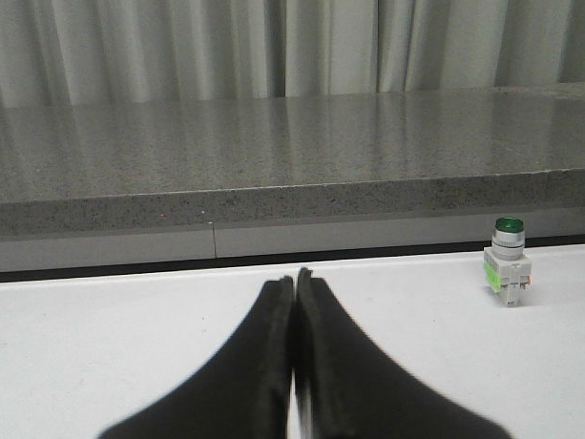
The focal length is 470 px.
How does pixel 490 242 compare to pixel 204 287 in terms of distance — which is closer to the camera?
pixel 204 287

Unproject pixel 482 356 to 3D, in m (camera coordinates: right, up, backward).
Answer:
(0.155, -0.112, -0.389)

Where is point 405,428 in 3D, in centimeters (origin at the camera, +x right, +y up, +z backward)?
(1.4, -2.7, -6.1)

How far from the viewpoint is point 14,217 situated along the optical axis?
1.638 ft

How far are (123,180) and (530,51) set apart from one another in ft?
3.39

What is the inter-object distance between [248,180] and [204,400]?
0.46 meters

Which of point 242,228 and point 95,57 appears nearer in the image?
point 242,228

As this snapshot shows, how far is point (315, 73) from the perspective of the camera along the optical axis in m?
1.08

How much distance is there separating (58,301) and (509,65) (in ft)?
3.64

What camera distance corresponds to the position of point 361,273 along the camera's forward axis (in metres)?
0.52

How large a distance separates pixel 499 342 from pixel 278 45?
830 millimetres

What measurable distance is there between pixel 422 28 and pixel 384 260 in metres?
0.69

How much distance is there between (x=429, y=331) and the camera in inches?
16.63

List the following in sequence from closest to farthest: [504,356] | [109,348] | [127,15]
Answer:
1. [504,356]
2. [109,348]
3. [127,15]

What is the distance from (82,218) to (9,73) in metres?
0.73

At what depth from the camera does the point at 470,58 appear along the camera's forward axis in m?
1.10

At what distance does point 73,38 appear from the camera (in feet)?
3.33

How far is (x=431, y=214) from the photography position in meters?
0.53

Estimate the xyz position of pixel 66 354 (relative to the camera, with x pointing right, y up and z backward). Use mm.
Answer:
(-196, -117, -416)

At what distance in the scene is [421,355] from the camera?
1.296 feet

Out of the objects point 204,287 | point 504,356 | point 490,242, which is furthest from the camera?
point 490,242

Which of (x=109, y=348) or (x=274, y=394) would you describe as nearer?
(x=274, y=394)

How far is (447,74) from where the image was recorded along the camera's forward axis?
112.6 cm
